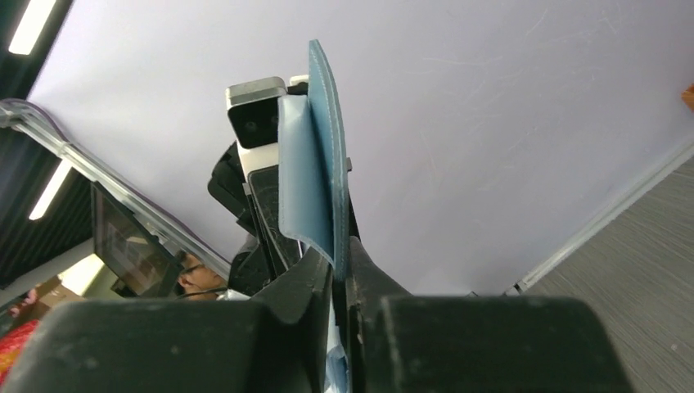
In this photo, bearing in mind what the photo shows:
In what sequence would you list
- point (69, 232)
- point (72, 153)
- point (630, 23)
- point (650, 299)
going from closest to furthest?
point (650, 299) → point (630, 23) → point (72, 153) → point (69, 232)

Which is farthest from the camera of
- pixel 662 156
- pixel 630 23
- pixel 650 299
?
pixel 662 156

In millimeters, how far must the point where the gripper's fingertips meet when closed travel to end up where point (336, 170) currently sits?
48

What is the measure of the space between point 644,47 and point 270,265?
69.1cm

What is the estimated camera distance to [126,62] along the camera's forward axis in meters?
0.627

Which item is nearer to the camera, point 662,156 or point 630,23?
point 630,23

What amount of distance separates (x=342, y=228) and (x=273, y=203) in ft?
0.411

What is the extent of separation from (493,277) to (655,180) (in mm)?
315

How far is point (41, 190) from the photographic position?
3139 millimetres

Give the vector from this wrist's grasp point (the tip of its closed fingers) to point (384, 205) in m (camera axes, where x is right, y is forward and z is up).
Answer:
(0.084, 0.539, 0.010)

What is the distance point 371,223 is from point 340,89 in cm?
26.2

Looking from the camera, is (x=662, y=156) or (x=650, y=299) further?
(x=662, y=156)

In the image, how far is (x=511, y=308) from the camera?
1.33 inches

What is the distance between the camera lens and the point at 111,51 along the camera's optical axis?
62.2 cm

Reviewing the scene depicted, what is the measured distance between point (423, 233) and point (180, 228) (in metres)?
0.488

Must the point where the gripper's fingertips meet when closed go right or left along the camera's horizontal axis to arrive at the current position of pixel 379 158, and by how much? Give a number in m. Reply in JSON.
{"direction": "right", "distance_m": 0.071}

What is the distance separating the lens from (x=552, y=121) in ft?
2.023

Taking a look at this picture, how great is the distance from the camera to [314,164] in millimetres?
117

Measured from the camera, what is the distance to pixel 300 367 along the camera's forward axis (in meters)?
0.064

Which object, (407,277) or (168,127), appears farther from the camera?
(407,277)

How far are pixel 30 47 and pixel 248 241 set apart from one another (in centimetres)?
252.7

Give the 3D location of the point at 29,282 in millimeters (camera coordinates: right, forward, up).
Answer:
(-3127, 3499, -819)

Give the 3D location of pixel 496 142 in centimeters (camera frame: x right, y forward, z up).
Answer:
(27.7, 63.5, 10.6)

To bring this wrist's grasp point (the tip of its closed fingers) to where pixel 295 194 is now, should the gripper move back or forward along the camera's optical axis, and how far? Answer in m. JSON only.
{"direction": "back", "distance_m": 0.039}

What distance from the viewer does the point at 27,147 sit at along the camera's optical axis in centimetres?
270.6

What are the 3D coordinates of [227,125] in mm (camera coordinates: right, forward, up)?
(-211, 651, 138)

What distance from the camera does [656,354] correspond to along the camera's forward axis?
0.395 m
